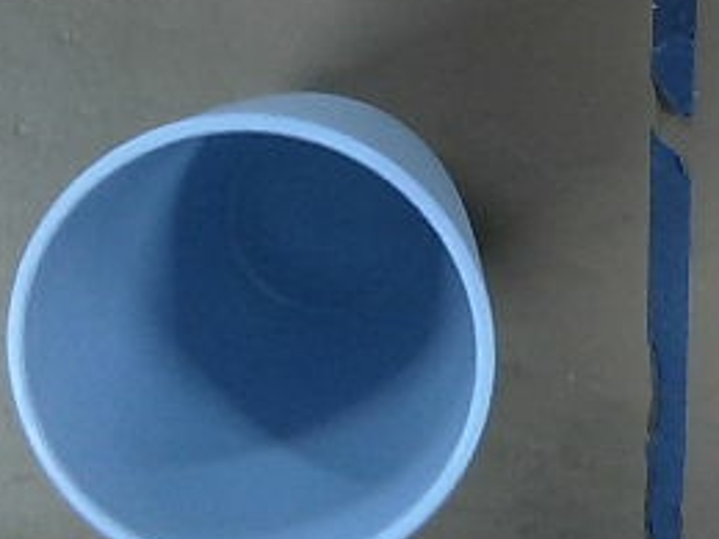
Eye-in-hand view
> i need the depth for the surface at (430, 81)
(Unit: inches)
The depth is 11.8 in.
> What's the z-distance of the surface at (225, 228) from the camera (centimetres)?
Approximately 30.8 cm.
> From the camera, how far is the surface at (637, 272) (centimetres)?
Roughly 30.5 cm.
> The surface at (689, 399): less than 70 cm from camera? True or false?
true
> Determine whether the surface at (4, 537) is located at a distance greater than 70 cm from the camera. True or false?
false
